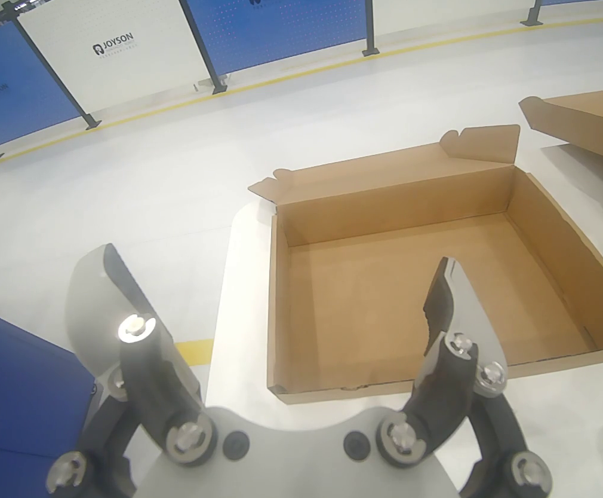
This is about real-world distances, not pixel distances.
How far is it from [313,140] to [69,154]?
245.5 centimetres

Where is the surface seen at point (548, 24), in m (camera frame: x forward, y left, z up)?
(2.420, -2.321, 2.102)

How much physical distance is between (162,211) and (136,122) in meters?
1.656

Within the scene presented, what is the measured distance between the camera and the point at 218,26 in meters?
2.458

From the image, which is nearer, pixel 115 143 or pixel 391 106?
pixel 391 106

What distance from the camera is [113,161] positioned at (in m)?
2.365

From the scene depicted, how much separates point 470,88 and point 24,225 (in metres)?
3.384

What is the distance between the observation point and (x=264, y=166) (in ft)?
6.078

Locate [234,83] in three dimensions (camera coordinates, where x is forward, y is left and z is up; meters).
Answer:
(2.909, 0.697, 1.714)

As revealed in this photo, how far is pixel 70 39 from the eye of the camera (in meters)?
2.395

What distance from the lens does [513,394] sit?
0.254 meters

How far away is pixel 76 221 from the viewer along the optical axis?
1.899 m

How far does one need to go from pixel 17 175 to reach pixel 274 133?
269.1cm

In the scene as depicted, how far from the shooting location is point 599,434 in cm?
21.9

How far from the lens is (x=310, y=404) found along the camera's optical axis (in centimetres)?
28.6

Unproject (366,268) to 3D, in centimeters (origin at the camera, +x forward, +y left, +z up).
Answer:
(36.9, -8.4, -2.5)

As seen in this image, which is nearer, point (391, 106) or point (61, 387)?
point (61, 387)

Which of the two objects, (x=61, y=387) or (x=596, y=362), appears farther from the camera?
(x=61, y=387)

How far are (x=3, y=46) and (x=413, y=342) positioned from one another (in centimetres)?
402.0

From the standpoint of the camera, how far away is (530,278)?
31.5cm

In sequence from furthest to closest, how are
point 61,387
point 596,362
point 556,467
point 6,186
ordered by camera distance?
point 6,186
point 61,387
point 596,362
point 556,467

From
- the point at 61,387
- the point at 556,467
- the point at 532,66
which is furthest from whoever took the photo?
the point at 532,66

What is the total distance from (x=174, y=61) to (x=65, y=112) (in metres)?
1.372
